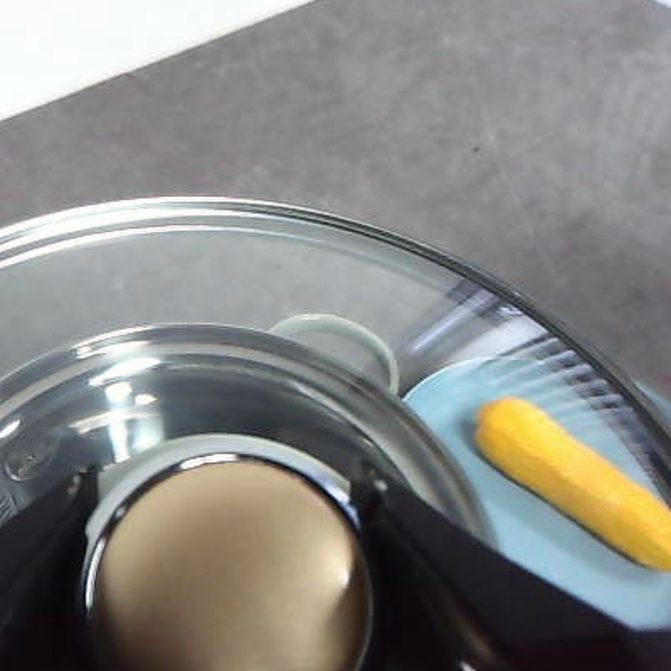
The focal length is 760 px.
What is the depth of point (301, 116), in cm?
69.9
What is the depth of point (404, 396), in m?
0.49
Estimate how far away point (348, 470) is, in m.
0.18
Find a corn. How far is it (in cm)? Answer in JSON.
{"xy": [584, 481], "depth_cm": 42.3}
